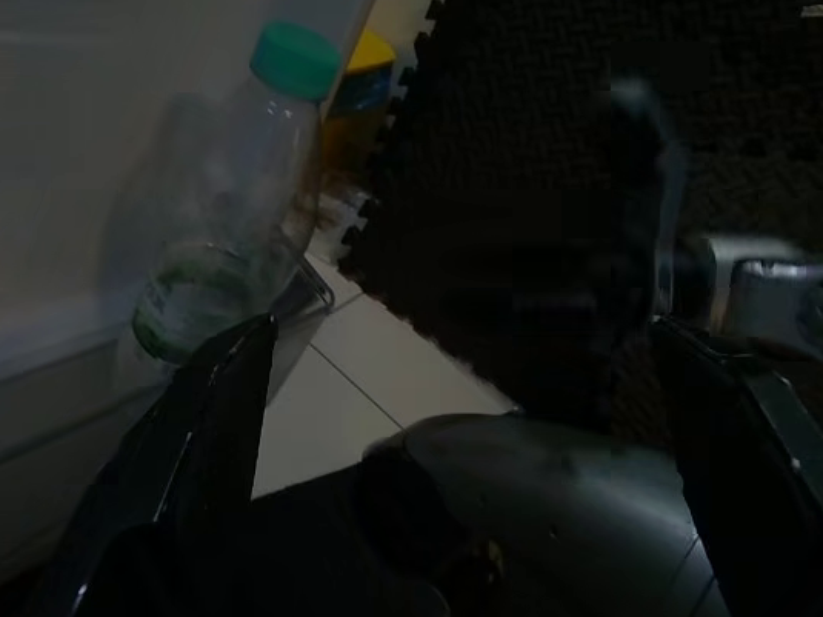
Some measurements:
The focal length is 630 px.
Width-wise, the green cap near (296,62) comes in at 0.032 m.
From the camera's viewpoint, the farther of the bottle near (240,225) and the green cap near (296,62) is the bottle.
